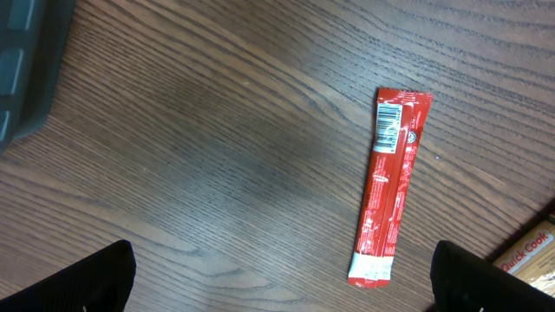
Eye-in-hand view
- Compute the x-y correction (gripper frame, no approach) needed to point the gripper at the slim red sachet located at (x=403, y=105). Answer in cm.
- 8.4cm right, then 2.1cm up
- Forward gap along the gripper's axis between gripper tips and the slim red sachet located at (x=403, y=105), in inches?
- 4.5in
